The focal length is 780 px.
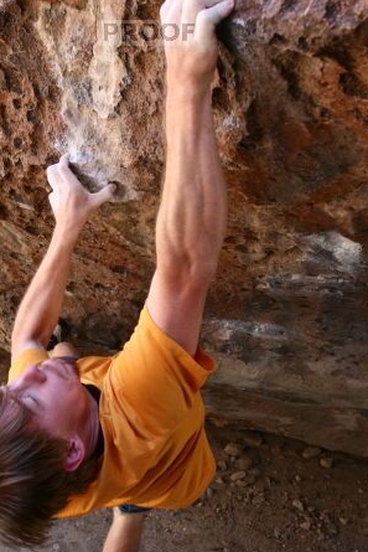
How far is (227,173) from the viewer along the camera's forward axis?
1.70m

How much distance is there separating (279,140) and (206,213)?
25 centimetres

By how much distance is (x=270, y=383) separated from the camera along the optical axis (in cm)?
260

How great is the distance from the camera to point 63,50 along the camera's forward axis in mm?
1793

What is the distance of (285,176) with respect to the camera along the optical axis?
5.55ft

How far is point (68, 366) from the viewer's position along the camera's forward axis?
5.78ft

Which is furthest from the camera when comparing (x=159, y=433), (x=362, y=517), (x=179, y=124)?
(x=362, y=517)

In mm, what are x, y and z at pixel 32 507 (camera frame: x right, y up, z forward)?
(-318, -487, 1614)

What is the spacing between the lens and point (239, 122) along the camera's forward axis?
1549mm

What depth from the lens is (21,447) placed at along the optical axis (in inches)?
61.8

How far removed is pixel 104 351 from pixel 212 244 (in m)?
1.26

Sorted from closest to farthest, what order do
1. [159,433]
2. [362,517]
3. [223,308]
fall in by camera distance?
[159,433], [223,308], [362,517]

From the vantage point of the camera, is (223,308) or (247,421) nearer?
(223,308)

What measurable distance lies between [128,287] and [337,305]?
24.7 inches

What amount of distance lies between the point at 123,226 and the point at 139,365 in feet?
1.79

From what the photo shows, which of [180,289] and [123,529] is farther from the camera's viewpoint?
[123,529]

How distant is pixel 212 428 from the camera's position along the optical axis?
3.43 metres

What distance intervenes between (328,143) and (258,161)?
0.51 feet

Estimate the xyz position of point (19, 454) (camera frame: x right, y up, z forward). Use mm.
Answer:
(-336, -364, 1564)

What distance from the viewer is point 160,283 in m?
1.54

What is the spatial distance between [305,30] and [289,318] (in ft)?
3.53

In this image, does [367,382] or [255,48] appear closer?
[255,48]

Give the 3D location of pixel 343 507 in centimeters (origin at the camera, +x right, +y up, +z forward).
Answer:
(63, -92, 309)
